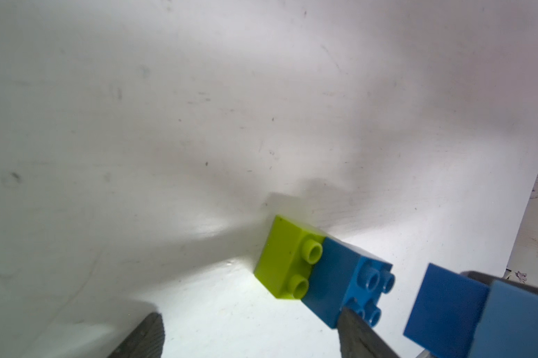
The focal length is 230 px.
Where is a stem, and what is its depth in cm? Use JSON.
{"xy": [322, 273], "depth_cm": 10.3}
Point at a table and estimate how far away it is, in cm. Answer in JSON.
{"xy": [102, 129], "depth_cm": 6.9}
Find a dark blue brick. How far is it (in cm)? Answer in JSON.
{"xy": [445, 313], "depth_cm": 9.1}
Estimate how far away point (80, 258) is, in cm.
7.6
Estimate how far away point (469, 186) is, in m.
0.250
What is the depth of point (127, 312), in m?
0.089
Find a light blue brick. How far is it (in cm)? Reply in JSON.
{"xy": [528, 346], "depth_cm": 7.1}
